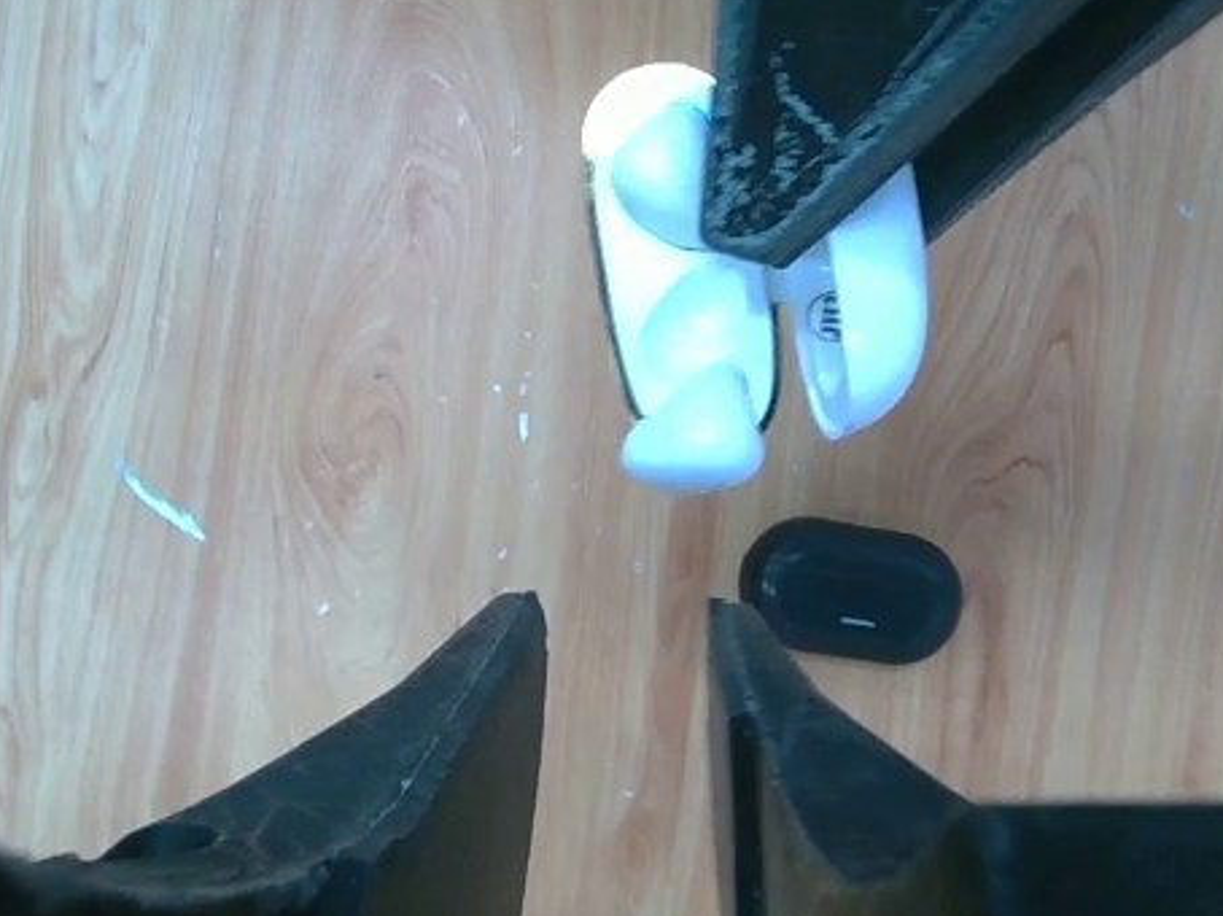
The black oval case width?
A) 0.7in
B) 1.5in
B) 1.5in
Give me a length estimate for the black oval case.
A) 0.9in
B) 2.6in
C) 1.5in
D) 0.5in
B) 2.6in
